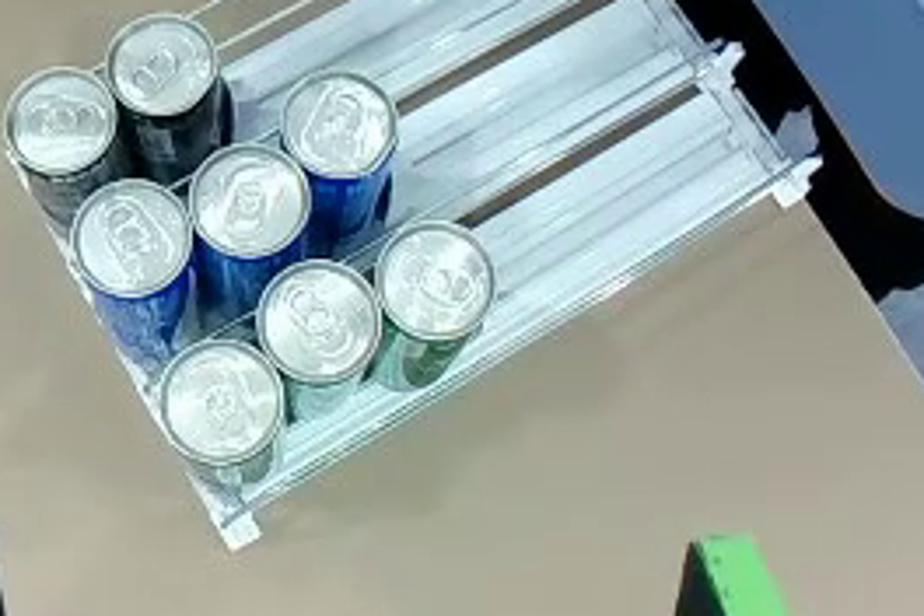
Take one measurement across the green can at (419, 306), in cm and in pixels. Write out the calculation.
Real size ≈ 4.4 cm
Endpoints: (382, 305), (487, 308)
Size in the image = √((487 - 382)² + (308 - 305)²) = 105 px
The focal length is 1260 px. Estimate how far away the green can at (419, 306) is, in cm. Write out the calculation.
Distance from the camera = focal length × real size / size in the image = 1260 × 4.4 / 105 = 52.8 cm
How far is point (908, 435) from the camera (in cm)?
64.9
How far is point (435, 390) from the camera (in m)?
0.644
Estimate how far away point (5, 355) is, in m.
0.652
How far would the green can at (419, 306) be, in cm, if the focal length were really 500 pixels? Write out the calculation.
Distance from the camera = focal length × real size / size in the image = 500 × 4.4 / 105 = 21.0 cm
